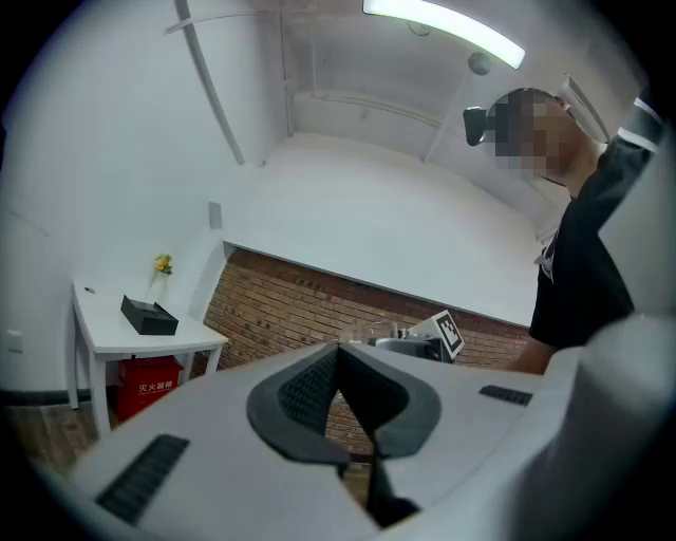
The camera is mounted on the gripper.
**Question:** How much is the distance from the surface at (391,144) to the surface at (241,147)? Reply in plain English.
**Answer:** It's about 61.6 in.

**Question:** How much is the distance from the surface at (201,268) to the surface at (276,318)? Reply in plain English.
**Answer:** It's about 27.6 in.

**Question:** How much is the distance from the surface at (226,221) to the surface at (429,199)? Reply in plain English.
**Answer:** It's about 72.6 in.

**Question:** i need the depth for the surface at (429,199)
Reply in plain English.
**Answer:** 53.9 in or so.

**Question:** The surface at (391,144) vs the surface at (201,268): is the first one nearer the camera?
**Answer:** no

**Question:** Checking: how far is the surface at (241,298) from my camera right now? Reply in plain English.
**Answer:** Roughly 45.0 in.

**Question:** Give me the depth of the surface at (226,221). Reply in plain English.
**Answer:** I'd say 44.0 in.

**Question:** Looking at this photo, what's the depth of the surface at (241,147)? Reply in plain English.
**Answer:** Looks like 40.9 in.

